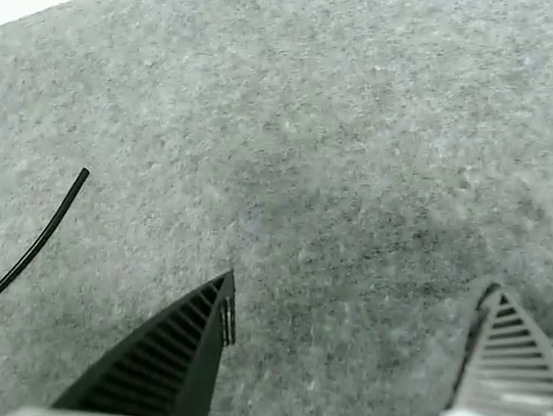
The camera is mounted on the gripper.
Of the spot at (540,237) and the spot at (493,9), which is a longer way from the camera? -> the spot at (493,9)
Of the spot at (450,29) and the spot at (544,173), which is a longer way from the camera? -> the spot at (450,29)
Of the spot at (96,27) and the spot at (194,398), which is a longer way from the camera? -> the spot at (96,27)
For this image, determine the depth of the spot at (165,342). (in cm) -> 10.0 cm
How far would I have to move to get from the spot at (540,237) to the spot at (96,27) in a straight line, in cm? -> 32.5 cm
Give me the direct distance from the spot at (165,342) to the spot at (544,173). (in cm) -> 18.6 cm
Distance, the spot at (450,29) to the spot at (194,398), in cm? -> 24.7 cm
